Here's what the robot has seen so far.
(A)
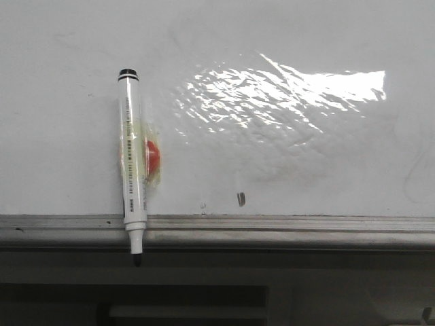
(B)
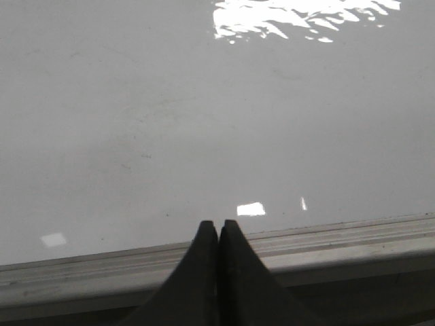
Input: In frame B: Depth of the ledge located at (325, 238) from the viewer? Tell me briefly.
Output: Depth: 17.8 cm.
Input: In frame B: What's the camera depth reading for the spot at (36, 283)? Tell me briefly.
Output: Roughly 17.7 cm from the viewpoint.
